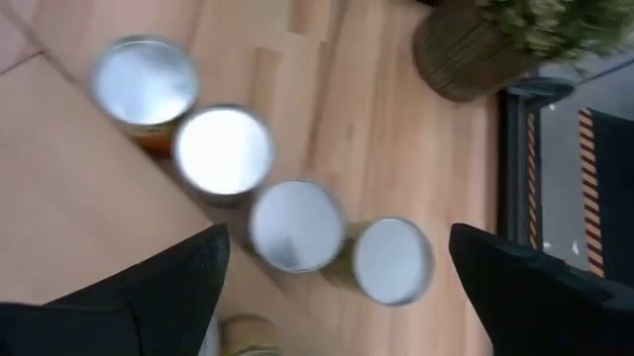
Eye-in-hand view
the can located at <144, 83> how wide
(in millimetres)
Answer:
69mm.
